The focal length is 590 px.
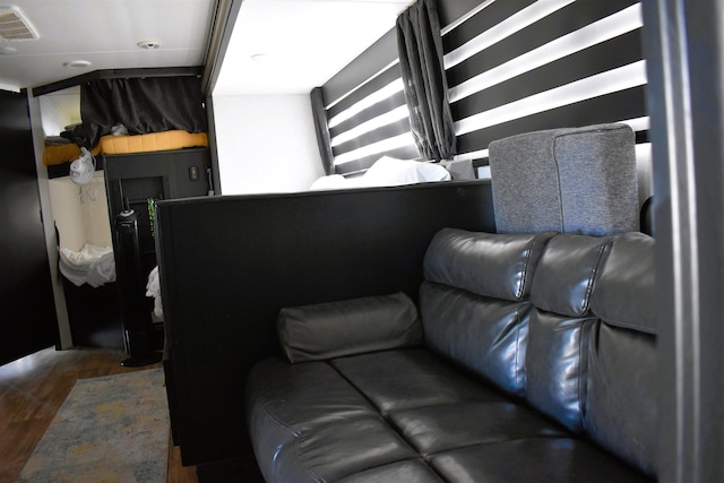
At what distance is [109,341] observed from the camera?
5.19 m

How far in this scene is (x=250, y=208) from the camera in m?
2.37

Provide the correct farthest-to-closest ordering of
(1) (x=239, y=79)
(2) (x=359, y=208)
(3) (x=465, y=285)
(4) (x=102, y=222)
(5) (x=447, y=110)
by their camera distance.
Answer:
(4) (x=102, y=222)
(1) (x=239, y=79)
(5) (x=447, y=110)
(2) (x=359, y=208)
(3) (x=465, y=285)

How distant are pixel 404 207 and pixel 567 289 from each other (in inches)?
43.8

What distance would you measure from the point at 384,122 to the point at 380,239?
169 cm

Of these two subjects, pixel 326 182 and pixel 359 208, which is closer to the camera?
pixel 359 208

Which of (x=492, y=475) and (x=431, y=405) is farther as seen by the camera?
(x=431, y=405)

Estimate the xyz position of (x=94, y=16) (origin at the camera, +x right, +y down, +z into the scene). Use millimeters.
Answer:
(-1654, -1392, 3623)

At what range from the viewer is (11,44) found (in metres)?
4.03

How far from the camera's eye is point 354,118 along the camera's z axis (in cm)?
455

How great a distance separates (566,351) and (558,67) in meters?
1.22

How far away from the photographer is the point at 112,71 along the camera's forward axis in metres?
5.20

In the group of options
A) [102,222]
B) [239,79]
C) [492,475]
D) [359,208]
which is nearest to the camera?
[492,475]

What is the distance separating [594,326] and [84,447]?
2.60 meters

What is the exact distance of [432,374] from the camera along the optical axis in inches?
76.9

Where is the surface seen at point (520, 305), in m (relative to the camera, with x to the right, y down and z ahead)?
(0.48, 0.19, 1.76)

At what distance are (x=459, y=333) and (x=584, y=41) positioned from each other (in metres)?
1.11

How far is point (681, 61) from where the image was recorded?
28 centimetres

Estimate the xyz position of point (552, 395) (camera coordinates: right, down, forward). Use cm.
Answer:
(50, 40, 153)

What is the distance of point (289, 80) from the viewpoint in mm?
4852

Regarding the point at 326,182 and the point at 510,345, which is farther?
the point at 326,182

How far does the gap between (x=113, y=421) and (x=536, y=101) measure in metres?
2.78

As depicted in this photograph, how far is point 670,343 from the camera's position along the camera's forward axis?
304mm
